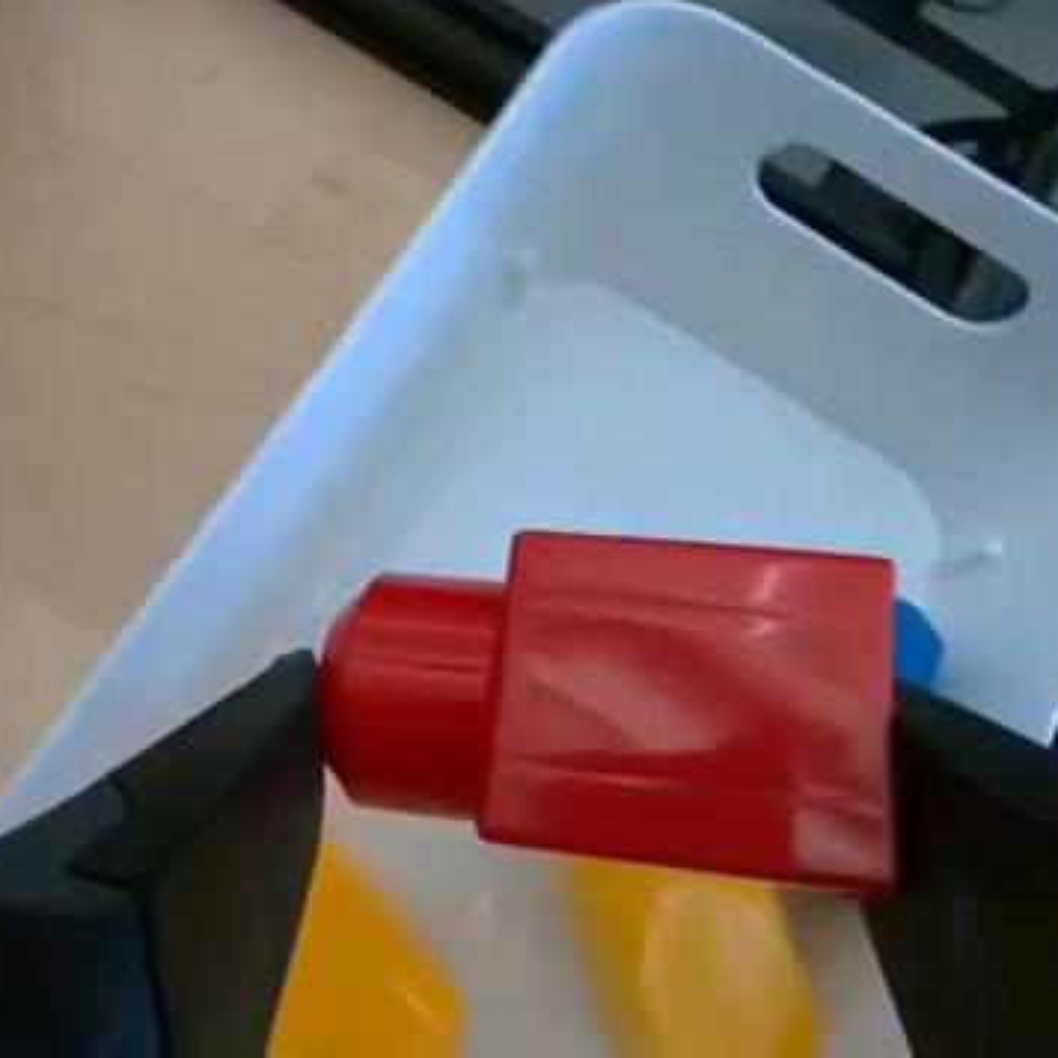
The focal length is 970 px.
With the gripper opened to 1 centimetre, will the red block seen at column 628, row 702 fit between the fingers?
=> no
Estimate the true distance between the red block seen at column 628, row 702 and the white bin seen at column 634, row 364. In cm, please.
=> roughly 16.2 centimetres
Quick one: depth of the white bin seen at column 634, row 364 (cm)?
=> roughly 24.0 centimetres
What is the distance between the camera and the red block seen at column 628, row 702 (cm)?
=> roughly 9.0 centimetres
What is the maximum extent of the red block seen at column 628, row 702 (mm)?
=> roughly 54 millimetres
